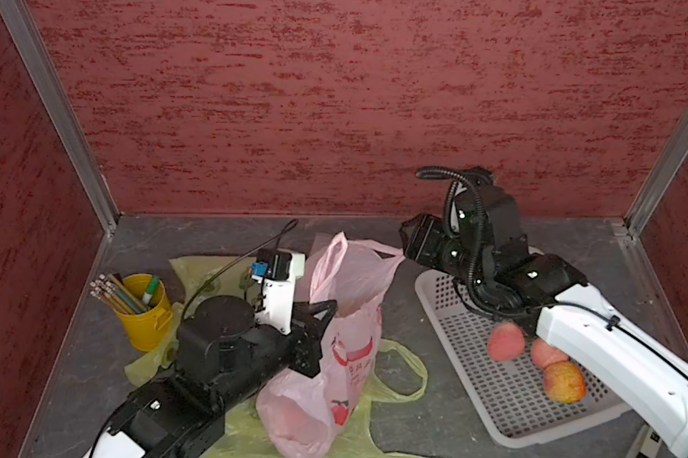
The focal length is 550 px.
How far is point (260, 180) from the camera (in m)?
1.180
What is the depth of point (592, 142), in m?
1.105
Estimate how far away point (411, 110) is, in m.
1.045
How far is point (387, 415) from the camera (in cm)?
94.0
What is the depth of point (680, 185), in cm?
112.5
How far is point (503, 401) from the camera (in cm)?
95.0
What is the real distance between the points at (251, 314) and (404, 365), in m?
0.528
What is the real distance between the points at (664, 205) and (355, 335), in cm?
81.4
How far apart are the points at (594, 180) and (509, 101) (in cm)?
30.9
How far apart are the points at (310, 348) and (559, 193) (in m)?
0.816
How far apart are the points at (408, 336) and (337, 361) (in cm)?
33.3
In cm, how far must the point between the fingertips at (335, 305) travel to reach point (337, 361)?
8.2
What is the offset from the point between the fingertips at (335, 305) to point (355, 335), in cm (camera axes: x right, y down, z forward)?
2.7, 4.6, 7.0
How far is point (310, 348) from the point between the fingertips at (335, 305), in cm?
10.8
